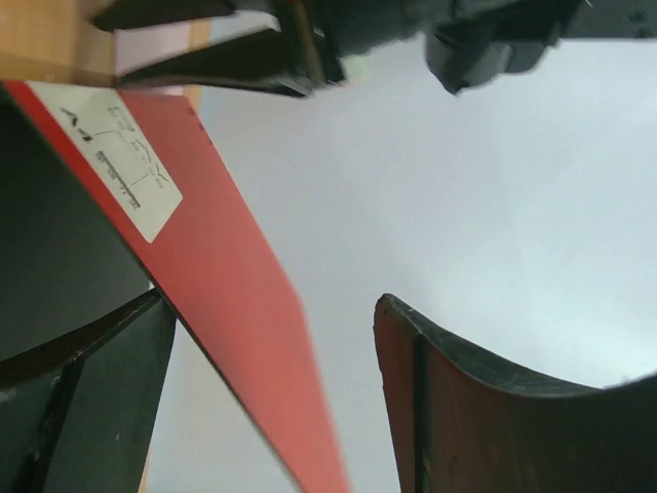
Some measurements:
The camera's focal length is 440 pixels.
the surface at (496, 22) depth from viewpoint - 24 centimeters
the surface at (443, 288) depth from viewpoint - 75 centimeters
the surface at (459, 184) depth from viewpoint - 71 centimeters
